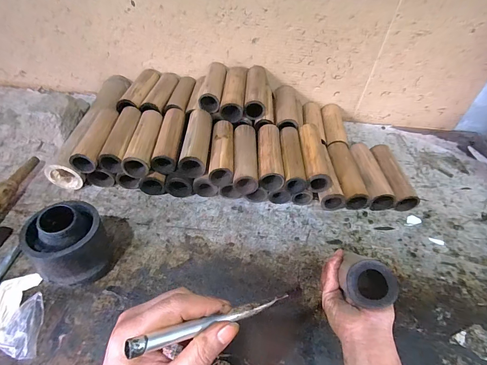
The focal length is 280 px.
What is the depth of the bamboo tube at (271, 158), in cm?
63.5
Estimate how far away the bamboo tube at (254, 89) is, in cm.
73.0
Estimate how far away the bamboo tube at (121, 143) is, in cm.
63.5
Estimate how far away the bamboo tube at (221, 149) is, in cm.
62.5
